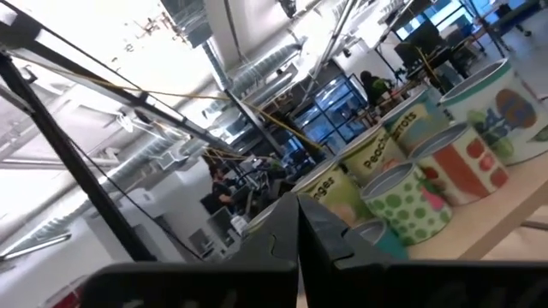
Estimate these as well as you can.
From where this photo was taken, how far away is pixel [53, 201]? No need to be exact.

Around 438 centimetres.

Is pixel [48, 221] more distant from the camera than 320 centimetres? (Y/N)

Y

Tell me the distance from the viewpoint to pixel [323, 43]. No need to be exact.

Pixel [323, 43] sits about 502 centimetres away.

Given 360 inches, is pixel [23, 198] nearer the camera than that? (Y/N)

Y

